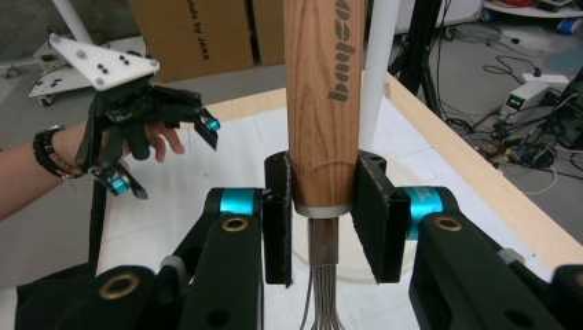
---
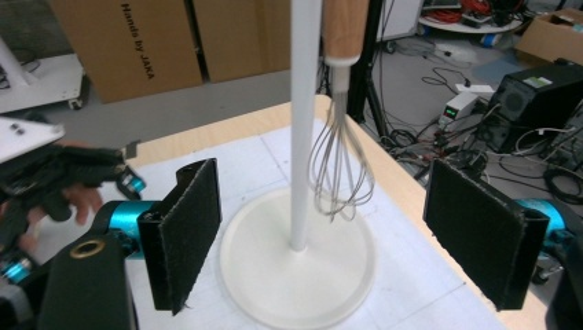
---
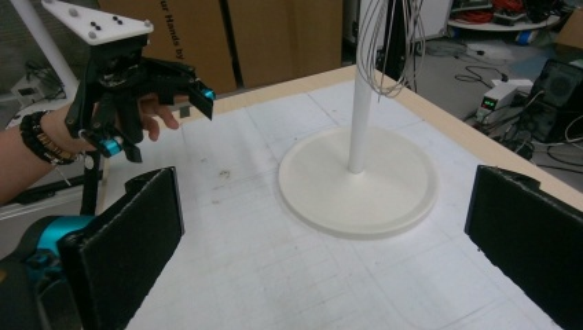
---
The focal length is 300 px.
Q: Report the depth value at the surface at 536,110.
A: 1.37 m
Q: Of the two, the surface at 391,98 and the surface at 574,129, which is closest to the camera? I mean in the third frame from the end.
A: The surface at 391,98
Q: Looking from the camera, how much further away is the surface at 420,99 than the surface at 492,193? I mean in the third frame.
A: 0.50 m
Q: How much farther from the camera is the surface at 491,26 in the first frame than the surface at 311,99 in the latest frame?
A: 1.62 m
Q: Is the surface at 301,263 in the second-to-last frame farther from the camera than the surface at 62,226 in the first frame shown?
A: No
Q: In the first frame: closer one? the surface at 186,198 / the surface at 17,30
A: The surface at 186,198
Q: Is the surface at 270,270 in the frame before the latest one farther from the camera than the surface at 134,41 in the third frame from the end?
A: No
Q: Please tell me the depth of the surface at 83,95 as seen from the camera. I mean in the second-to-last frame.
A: 1.90 m
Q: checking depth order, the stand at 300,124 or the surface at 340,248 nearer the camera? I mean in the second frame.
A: The stand at 300,124
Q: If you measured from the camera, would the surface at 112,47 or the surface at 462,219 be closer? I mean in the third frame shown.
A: The surface at 112,47
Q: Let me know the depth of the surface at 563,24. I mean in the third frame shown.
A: 2.22 m
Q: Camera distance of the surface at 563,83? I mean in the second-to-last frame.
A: 1.26 m
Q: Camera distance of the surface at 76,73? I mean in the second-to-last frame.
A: 1.93 m
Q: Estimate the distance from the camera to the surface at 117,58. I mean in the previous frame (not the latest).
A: 1.67 m
